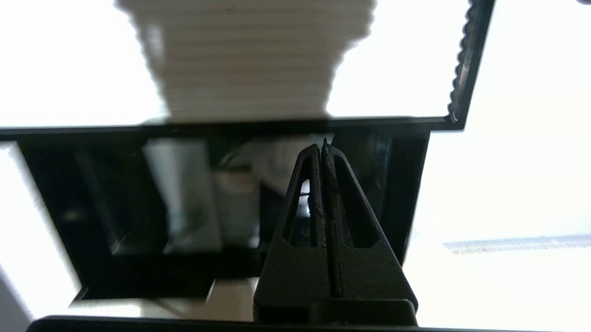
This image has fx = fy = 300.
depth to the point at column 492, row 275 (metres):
0.285
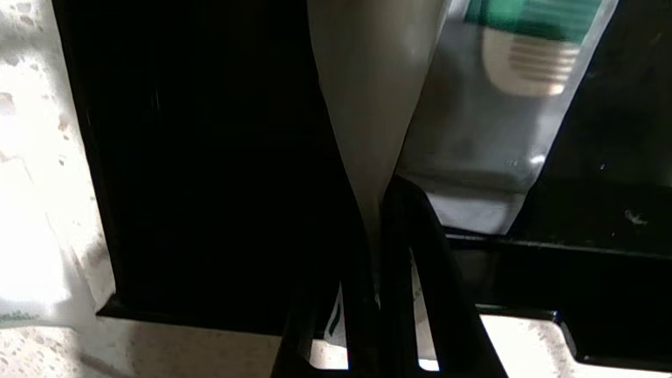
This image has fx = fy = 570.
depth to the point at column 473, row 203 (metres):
0.171
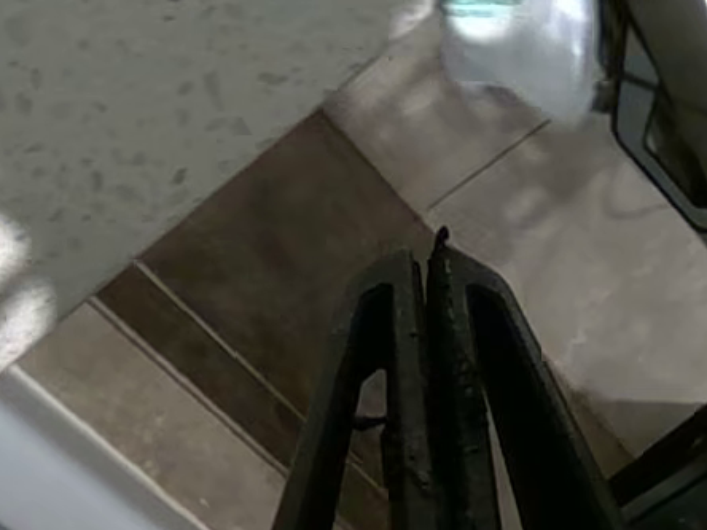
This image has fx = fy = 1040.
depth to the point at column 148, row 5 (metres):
0.200
